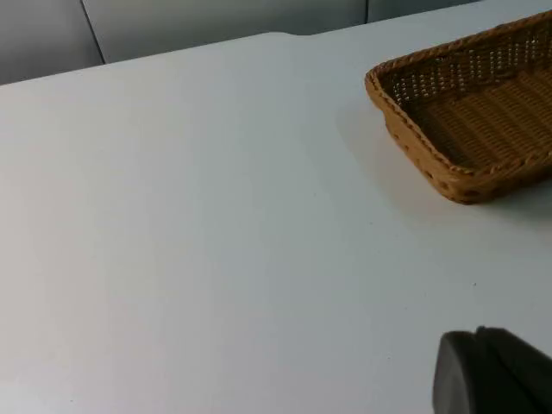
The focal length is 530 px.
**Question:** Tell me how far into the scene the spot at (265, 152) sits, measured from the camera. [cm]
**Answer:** 59.2 cm

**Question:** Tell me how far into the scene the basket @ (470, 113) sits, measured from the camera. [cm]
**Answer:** 59.1 cm

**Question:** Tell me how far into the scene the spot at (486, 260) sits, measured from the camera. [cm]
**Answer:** 47.4 cm

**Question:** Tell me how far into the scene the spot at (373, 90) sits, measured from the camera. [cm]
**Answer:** 55.6 cm

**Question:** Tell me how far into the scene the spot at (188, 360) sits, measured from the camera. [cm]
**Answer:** 43.1 cm

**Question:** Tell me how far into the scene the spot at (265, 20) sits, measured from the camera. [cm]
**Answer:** 76.5 cm

